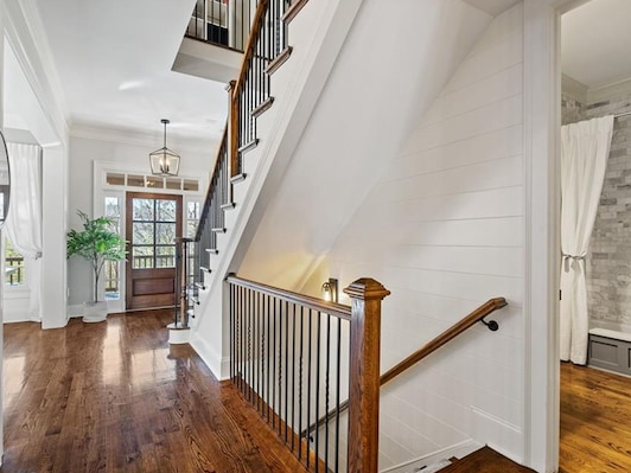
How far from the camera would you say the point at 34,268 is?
5175mm

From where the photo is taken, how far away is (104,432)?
220cm

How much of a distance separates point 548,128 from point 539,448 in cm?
162

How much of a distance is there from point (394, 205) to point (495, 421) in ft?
5.05

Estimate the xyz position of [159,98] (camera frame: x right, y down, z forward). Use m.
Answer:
(-1.93, -1.70, 4.37)

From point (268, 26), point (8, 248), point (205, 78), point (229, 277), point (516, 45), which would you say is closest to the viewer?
point (516, 45)

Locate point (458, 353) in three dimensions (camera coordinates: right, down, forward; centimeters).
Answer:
(91, 75, 224)

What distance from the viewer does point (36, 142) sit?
4.87 m

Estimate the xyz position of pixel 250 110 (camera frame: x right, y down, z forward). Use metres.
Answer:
(-0.50, -0.97, 2.73)

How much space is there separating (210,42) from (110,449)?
3.66 meters

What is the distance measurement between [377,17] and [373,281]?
4.20 ft

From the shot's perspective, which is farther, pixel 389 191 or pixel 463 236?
pixel 389 191

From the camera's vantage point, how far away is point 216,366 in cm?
309

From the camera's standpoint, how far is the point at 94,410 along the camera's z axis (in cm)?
246

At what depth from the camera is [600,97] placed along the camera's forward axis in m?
3.76

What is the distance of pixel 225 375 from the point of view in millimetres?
3014

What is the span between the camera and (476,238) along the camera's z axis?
2131mm

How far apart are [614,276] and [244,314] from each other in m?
3.72

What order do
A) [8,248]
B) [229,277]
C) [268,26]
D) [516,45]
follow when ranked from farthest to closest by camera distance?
[8,248], [229,277], [268,26], [516,45]

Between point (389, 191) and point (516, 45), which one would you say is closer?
point (516, 45)

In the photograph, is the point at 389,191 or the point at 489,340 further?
the point at 389,191

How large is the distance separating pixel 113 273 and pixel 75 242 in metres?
0.89

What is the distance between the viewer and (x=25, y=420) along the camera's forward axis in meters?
2.33
